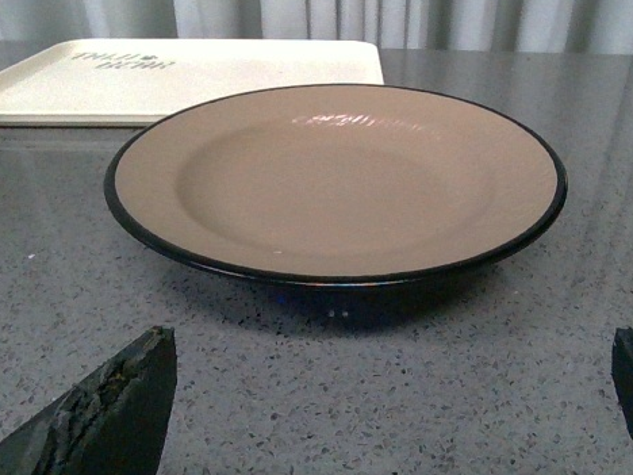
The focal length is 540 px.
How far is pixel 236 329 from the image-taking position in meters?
0.24

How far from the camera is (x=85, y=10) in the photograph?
71.9 centimetres

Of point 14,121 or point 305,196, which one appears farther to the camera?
point 14,121

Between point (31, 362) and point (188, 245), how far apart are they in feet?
0.28

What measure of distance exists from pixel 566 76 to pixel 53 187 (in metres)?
0.52

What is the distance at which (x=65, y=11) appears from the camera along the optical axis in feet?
2.43

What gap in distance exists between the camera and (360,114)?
35.5 centimetres

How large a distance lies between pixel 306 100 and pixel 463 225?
153mm

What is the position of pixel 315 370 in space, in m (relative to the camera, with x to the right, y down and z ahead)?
(0.000, 0.053, 0.216)

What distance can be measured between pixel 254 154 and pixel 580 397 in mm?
220

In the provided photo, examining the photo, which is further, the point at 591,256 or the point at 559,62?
the point at 559,62

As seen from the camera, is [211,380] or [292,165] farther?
[292,165]

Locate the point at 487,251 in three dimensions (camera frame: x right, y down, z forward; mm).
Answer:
(66, 5, 204)

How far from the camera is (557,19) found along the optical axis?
2.078ft

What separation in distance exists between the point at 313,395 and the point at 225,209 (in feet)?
0.40

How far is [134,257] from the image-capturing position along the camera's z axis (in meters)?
0.29

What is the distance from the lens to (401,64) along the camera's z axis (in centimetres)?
60.9

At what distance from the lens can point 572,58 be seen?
0.63 metres

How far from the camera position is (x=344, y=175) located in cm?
32.3

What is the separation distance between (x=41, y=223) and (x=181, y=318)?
133 millimetres

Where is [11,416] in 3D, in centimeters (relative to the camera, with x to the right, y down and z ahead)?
(-11.1, 6.5, 20.2)

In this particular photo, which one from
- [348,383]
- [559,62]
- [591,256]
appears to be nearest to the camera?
[348,383]

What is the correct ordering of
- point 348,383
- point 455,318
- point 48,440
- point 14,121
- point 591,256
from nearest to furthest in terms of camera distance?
point 48,440 < point 348,383 < point 455,318 < point 591,256 < point 14,121
